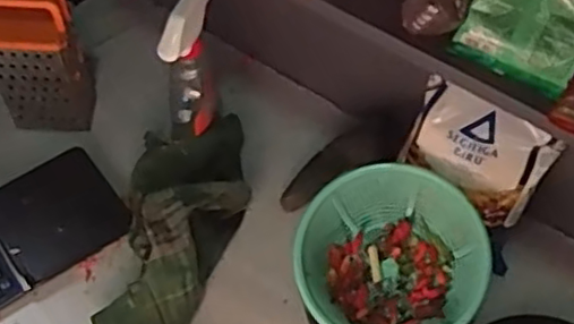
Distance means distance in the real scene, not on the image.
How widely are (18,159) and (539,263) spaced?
64.5cm

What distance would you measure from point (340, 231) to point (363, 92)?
302 millimetres

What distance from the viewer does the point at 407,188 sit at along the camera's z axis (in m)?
0.790

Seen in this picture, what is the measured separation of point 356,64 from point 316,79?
6.3 cm

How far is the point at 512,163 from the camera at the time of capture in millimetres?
755

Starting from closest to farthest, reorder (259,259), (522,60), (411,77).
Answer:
(522,60) < (259,259) < (411,77)

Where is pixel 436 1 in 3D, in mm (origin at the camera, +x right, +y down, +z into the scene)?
(137, -147, 662)

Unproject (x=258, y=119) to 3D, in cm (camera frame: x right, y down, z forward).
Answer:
(-3.7, -5.5, 93.7)

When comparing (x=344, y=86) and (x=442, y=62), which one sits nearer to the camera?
(x=442, y=62)

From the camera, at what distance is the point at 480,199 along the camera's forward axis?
2.547 ft

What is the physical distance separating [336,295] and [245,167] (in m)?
0.209

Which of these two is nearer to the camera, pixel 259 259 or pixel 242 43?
pixel 259 259

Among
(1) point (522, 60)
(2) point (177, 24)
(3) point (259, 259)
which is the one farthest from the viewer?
(3) point (259, 259)

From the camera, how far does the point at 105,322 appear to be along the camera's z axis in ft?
2.493

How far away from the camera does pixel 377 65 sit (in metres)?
1.028

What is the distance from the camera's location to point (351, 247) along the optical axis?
2.636 feet

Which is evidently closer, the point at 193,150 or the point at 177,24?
the point at 177,24

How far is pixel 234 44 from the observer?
3.384 ft

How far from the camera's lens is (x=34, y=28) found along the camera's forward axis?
0.782 m

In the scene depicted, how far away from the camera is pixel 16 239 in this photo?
814mm

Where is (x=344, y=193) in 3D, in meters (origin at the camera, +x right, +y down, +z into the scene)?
(0.063, 0.034, 0.786)

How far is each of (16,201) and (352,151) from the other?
399 millimetres

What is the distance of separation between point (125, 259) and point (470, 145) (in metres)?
0.402
